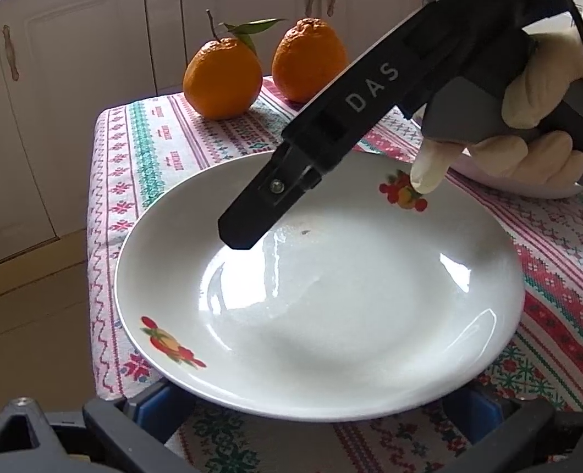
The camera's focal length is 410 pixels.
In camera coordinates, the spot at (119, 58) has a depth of 86.7 centimetres.
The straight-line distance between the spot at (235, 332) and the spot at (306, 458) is 6.0 centimetres.
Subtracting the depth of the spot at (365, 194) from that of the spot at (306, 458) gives -10.8 centimetres.
